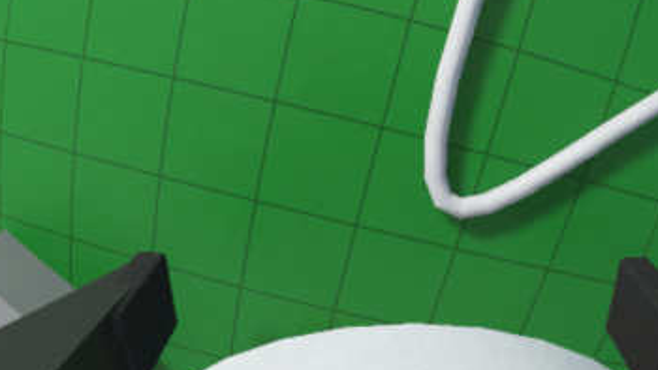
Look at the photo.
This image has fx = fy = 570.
What's the lateral misalignment of the surface at <49, 269> relative to the jaws? Round it. -> Left by 10 cm
how far do I still have to push forward to be even with the surface at <49, 269>
Round it. -> 2 cm
